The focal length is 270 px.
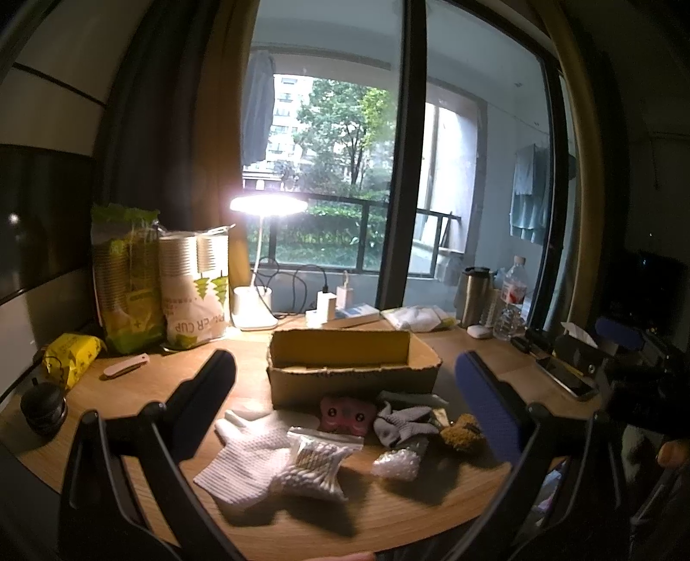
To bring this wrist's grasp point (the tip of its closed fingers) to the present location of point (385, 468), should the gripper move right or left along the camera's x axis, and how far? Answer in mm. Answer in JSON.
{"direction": "right", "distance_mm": 47}

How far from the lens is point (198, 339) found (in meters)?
0.443

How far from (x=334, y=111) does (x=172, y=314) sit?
72.1cm

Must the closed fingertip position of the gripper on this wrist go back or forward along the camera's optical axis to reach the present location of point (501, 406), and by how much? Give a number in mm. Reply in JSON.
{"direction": "back", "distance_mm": 62}

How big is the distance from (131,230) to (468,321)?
2.685ft

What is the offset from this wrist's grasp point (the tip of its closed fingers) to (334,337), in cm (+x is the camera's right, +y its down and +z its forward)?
(-1.3, 7.0, 33.3)

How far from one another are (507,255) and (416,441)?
7.316 feet

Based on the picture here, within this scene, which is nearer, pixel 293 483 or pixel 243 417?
pixel 293 483

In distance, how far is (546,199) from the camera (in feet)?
4.638

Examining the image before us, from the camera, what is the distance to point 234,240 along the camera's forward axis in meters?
0.587

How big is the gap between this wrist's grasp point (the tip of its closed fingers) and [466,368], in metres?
0.062

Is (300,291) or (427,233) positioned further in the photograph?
(427,233)

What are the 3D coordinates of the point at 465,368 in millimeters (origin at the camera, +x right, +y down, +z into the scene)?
(52, 38, 99)

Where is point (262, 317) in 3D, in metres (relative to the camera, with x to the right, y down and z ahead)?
(-0.187, 0.093, 0.597)

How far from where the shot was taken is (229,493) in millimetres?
176

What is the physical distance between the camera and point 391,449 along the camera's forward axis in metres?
0.251

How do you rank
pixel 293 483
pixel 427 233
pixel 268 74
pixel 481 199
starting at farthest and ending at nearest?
pixel 427 233
pixel 481 199
pixel 268 74
pixel 293 483

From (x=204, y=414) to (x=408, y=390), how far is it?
1.167ft

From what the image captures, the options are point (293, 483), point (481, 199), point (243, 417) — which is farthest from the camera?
point (481, 199)

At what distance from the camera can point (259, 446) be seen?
0.815 feet

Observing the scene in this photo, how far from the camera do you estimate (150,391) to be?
0.293 m

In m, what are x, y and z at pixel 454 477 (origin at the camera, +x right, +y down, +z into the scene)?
(0.134, 0.239, 0.227)

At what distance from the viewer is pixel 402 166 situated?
0.732m

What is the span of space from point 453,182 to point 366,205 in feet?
5.658

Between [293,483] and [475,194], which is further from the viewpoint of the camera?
[475,194]

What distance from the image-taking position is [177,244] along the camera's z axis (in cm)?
38.5

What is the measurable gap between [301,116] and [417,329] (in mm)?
707
